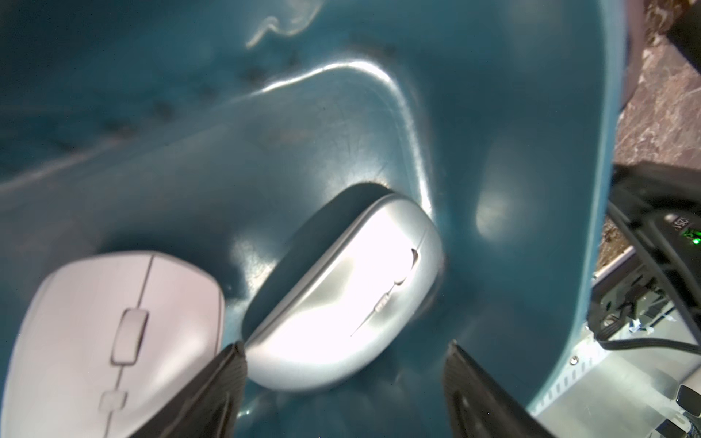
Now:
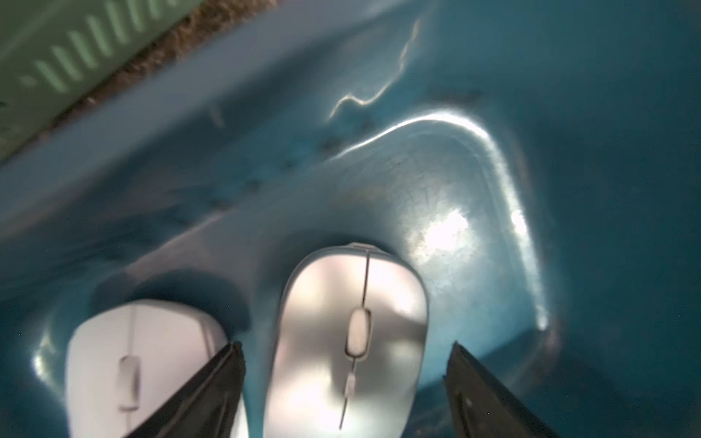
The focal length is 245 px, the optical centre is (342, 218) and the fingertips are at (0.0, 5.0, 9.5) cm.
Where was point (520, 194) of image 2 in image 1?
[423, 149]
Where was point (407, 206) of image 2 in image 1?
[331, 152]
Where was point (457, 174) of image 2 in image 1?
[375, 125]
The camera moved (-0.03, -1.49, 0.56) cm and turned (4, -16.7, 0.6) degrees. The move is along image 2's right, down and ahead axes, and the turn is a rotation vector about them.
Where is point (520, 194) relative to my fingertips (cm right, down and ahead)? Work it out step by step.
In image 1: (423, 149)
Lens distortion: small, but non-square pixels can throw off triangulation
Estimated depth ≈ 9.8 cm
Right of the camera = (x − centre x) × depth ÷ focal length = (520 − 342) × 9.8 ÷ 245 = 7.1 cm
Down from the camera = (y − centre y) × depth ÷ focal length = (194 − 218) × 9.8 ÷ 245 = -1.0 cm
From the fingertips = (right, down, depth) − fingertips = (7.1, -1.0, 9.8) − (0.0, 5.0, 9.5) = (7.1, -6.0, 0.3) cm
Between the fingers? no
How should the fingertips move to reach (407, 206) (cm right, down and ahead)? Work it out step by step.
In image 1: (331, 152)
Lens distortion: small, but non-square pixels can throw off triangulation
Estimated depth ≈ 9.7 cm
Right of the camera = (x − centre x) × depth ÷ focal length = (407 − 342) × 9.7 ÷ 245 = 2.6 cm
Down from the camera = (y − centre y) × depth ÷ focal length = (206 − 218) × 9.7 ÷ 245 = -0.5 cm
From the fingertips = (right, down, depth) − fingertips = (2.6, -0.5, 9.7) − (0.0, 5.0, 9.5) = (2.6, -5.5, 0.2) cm
Between the fingers? no
